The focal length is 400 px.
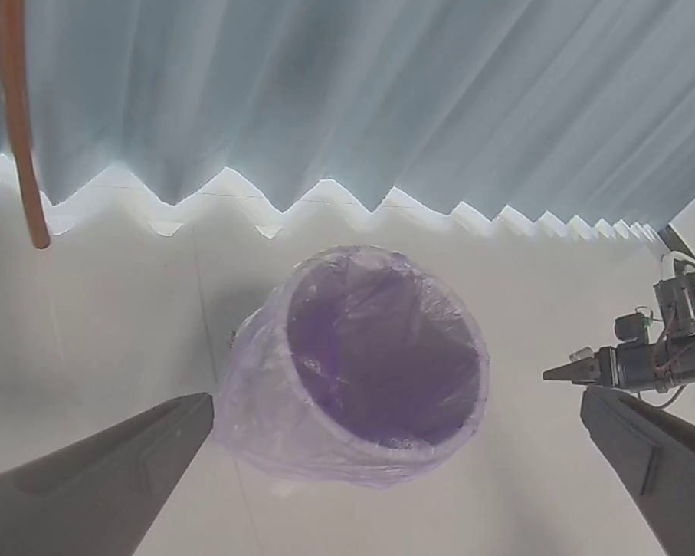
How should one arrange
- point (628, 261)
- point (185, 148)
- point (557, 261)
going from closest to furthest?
point (185, 148)
point (557, 261)
point (628, 261)

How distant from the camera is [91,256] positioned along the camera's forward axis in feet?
1.78

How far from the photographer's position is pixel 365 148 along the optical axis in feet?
2.46

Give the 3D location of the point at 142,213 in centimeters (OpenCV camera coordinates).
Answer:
(-34.1, -9.6, 62.2)

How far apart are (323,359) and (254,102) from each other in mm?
409

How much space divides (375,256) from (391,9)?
31.2 centimetres

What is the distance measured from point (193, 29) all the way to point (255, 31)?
4.03 inches

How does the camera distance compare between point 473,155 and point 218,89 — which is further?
point 473,155

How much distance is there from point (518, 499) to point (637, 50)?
0.92 meters

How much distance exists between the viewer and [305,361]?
1.685 ft

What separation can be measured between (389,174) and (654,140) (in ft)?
2.98

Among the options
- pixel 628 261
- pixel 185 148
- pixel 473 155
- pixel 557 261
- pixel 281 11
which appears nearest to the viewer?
pixel 281 11

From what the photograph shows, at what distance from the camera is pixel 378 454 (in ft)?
1.05

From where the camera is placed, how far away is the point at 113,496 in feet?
0.22

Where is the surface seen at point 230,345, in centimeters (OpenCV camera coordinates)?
(-16.6, 9.8, 56.7)

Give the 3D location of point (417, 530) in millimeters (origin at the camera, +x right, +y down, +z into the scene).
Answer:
(87, 348, 506)

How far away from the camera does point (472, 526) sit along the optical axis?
1.751 ft

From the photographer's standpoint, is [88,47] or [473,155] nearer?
[88,47]

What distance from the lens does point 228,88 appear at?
527 millimetres

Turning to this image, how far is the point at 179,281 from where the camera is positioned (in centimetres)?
58.9

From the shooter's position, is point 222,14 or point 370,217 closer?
point 222,14

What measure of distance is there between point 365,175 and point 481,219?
0.43m

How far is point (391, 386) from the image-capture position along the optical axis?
49.1 cm
